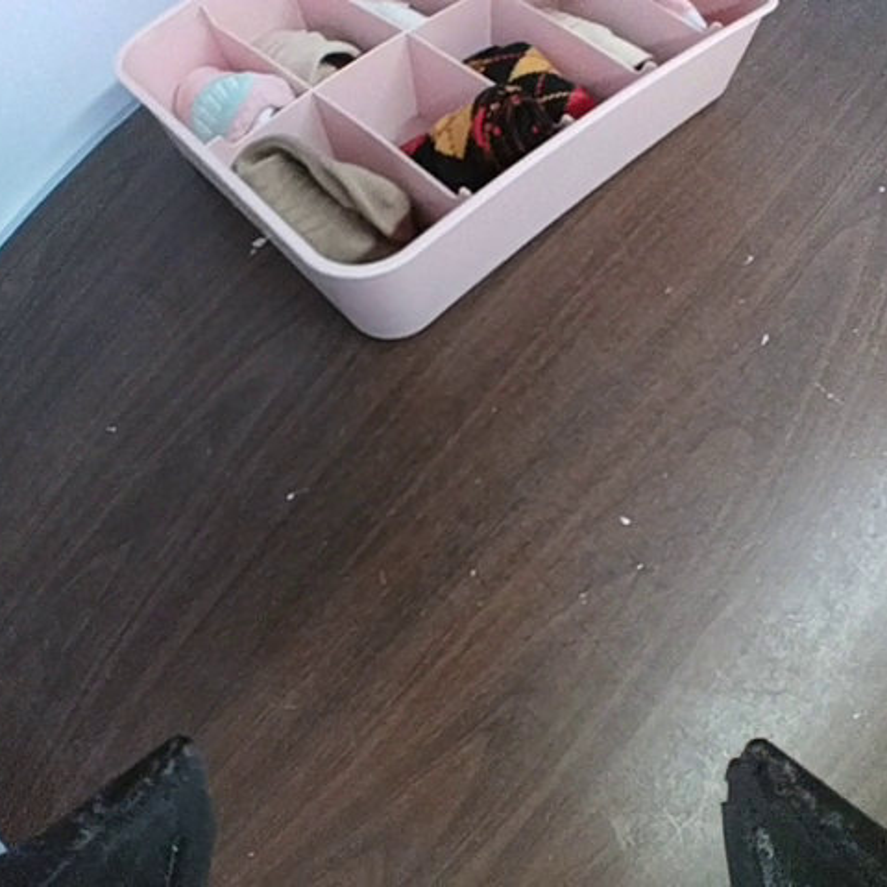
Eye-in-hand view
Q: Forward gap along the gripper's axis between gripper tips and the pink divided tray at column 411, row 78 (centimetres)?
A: 28.2 centimetres
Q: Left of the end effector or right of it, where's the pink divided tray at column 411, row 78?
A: Left
